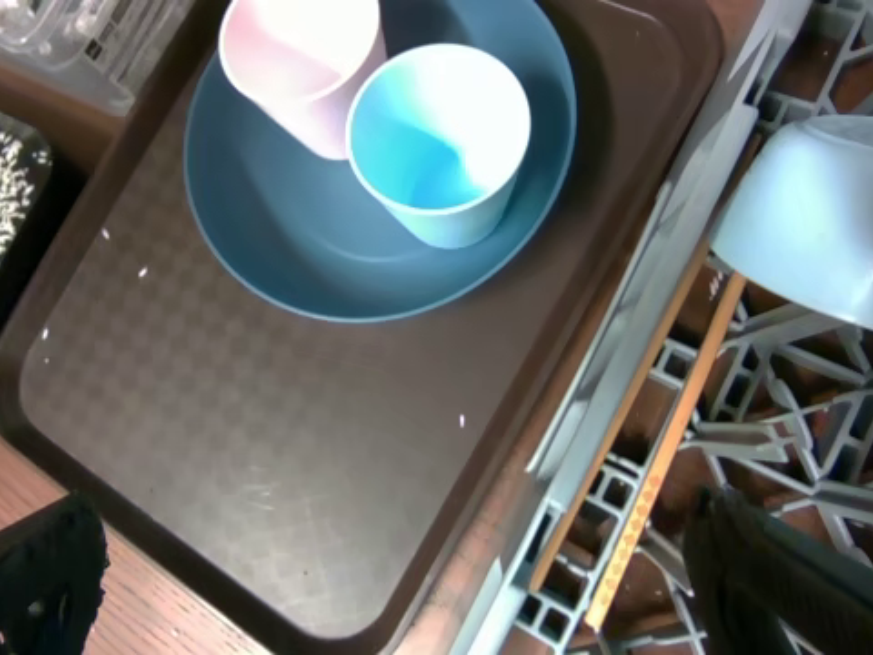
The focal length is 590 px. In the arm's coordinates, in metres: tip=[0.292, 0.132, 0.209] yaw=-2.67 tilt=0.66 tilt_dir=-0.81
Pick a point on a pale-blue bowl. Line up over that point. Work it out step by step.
Pale-blue bowl: at (857, 230)
Where the gripper would land: (474, 475)
Gap right in the image ≈ 0.128 m
Gap up in the image ≈ 0.081 m
Image right, in the arm's axes = (cos(yaw), sin(yaw)) = (cos(-2.67), sin(-2.67)) = (-0.891, -0.454)
Image up, in the arm's axes = (-sin(yaw), cos(yaw)) = (0.454, -0.891)
Move = gap right · image right + gap up · image up = 0.128 · (-0.891, -0.454) + 0.081 · (0.454, -0.891) = (-0.077, -0.130) m
Target = tip + move = (0.292, 0.132) + (-0.077, -0.130) = (0.215, 0.002) m
Length of the move = √((-0.077)² + (-0.130)²) = 0.151 m
Lined up to begin with (within 0.02 m)? 0.151 ≥ 0.02, so no
